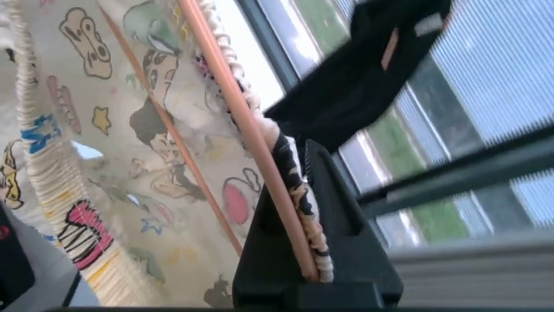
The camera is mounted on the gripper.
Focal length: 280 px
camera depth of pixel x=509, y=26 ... 101 centimetres
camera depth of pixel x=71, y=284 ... 69 centimetres
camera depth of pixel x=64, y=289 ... 68 centimetres
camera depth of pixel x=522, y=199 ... 91 centimetres
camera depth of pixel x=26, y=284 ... 64 centimetres
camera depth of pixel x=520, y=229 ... 93 centimetres
